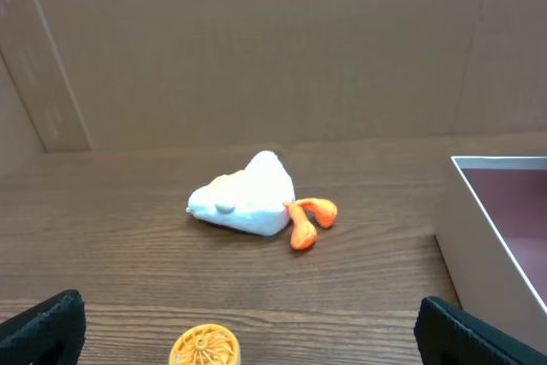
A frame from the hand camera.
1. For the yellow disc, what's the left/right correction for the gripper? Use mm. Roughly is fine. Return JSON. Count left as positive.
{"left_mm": 34}
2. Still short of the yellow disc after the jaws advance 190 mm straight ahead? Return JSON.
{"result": false}
